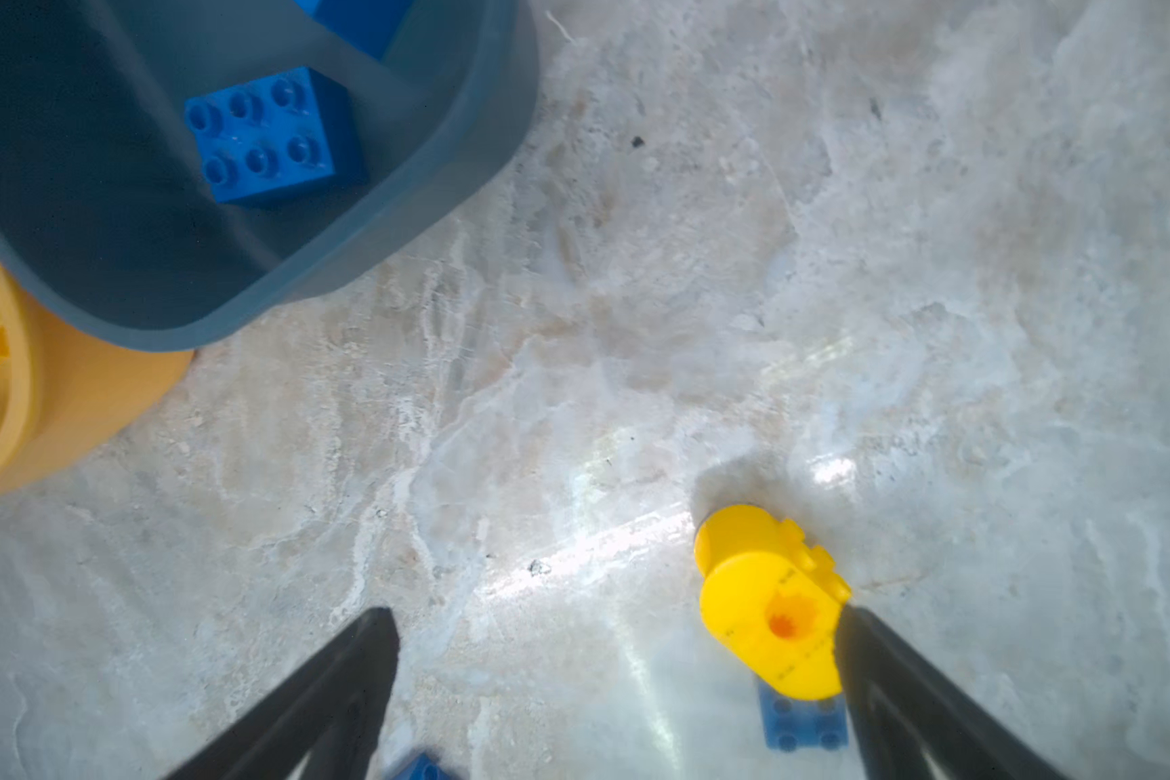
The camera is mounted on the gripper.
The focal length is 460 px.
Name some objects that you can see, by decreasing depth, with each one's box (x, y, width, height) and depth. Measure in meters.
- blue toy brick: [757, 679, 91, 73]; 0.179 m
- yellow plastic container: [694, 505, 157, 196]; 0.156 m
- blue toy brick: [185, 67, 181, 139]; 0.152 m

